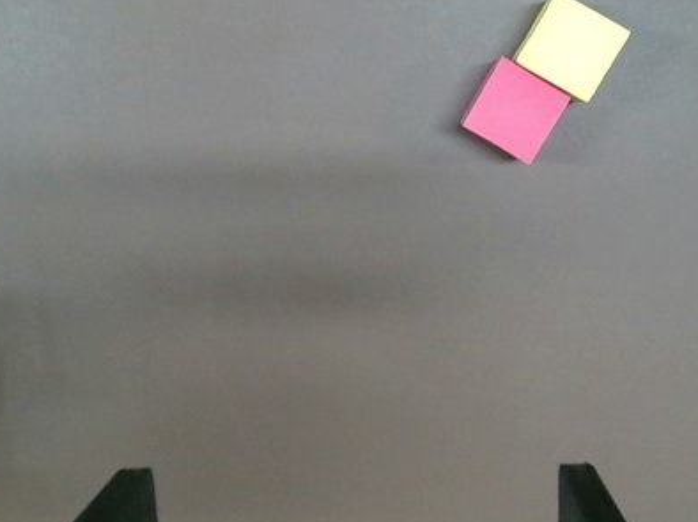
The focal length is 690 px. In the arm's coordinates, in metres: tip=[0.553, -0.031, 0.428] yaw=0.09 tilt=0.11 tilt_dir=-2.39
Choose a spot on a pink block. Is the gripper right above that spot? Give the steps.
Pink block: pixel (516, 108)
Going straight down, the gripper lands at: (431, 202)
Error right in the picture ≈ 0.066 m
Error up in the picture ≈ 0.079 m
Picture right, in the arm's axes = (cos(yaw), sin(yaw)) = (cos(0.09), sin(0.09)) = (0.996, 0.090)
Picture up, in the arm's axes = (-sin(yaw), cos(yaw)) = (-0.090, 0.996)
Move = error right × picture right + error up × picture up = 0.066 × (0.996, 0.090) + 0.079 × (-0.090, 0.996) = (0.059, 0.085) m
Target = tip + move = (0.553, -0.031) + (0.059, 0.085) = (0.612, 0.054) m
Distance to move = √(0.059² + 0.085²) = 0.103 m
Lined up (within 0.02 m)? 0.103 ≥ 0.02, so no
